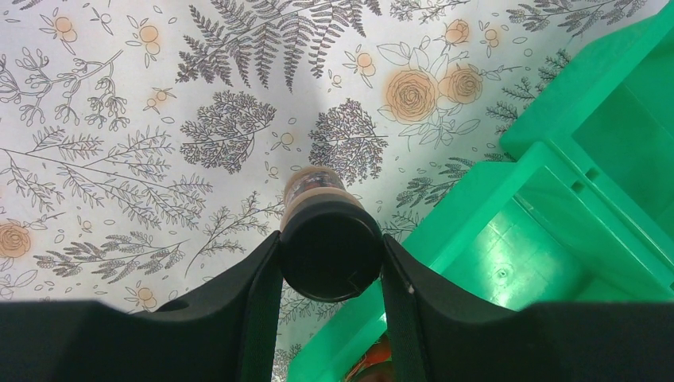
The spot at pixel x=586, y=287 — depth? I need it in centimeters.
28.2 cm.

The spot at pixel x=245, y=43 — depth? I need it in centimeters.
24.5 cm.

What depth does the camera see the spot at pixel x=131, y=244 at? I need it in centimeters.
25.8 cm.

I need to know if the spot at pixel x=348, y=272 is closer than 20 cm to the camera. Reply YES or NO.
YES.

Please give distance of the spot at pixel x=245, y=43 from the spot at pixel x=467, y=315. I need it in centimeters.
24.3 cm.

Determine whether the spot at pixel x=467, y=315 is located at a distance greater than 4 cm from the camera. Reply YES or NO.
YES.

